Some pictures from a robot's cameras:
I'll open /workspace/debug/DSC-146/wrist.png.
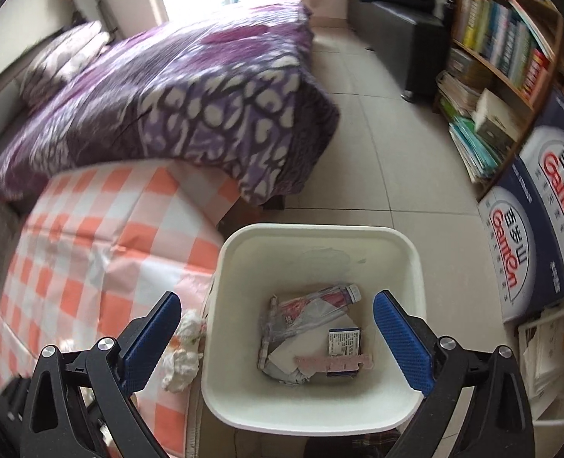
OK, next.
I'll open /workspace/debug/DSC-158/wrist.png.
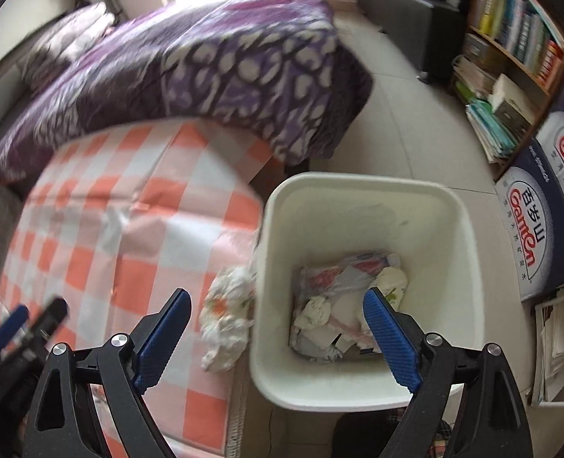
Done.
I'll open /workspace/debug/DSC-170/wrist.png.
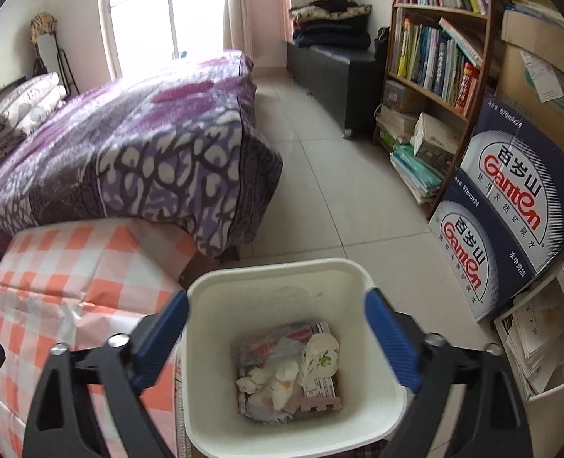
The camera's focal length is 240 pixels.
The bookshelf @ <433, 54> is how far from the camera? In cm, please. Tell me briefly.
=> 49.5 centimeters from the camera.
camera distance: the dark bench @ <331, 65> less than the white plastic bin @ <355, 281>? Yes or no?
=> no
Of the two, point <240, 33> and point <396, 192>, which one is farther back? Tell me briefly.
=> Farther: point <240, 33>
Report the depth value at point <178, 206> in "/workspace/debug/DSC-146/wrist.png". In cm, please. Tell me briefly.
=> 31.9 centimeters.
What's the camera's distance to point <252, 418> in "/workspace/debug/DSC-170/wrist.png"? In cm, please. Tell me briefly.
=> The depth is 32.5 centimeters.
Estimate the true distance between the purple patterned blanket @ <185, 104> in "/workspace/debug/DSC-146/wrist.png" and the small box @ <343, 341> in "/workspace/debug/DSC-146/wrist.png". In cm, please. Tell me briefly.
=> Somewhere around 47.1 centimeters.
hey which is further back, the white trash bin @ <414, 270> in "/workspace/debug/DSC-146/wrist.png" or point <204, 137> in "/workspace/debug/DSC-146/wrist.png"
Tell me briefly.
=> Point <204, 137> in "/workspace/debug/DSC-146/wrist.png" is more distant.
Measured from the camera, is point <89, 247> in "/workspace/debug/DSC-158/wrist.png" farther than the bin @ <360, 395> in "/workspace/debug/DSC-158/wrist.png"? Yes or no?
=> yes
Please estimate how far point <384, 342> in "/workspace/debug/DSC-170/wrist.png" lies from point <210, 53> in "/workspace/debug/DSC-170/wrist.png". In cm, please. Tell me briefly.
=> My estimate is 172.2 centimeters.
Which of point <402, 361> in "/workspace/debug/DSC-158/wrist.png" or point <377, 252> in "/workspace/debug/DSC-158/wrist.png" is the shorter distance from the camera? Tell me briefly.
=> Looks like point <402, 361> in "/workspace/debug/DSC-158/wrist.png".
